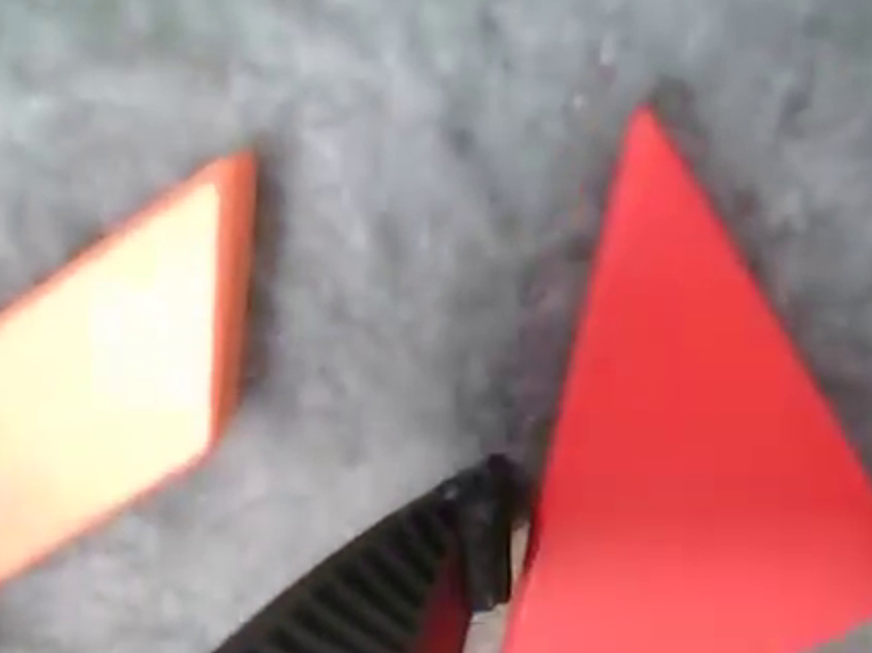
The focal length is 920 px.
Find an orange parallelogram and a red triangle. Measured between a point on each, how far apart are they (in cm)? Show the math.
Orange parallelogram: at (82, 385), depth ≈ 10.3 cm
Red triangle: at (694, 447), depth ≈ 10.7 cm
Offset in the image plane ≈ 6.9 cm
Depth offset = 10.7 - 10.3 = 0.4 cm
Straight-line distance = sqrt(offset in the image plane^2 + depth offset^2) = sqrt(6.9^2 + 0.4^2) = 6.9 cm
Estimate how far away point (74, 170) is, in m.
0.102
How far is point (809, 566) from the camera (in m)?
0.111
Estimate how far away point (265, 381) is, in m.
0.112
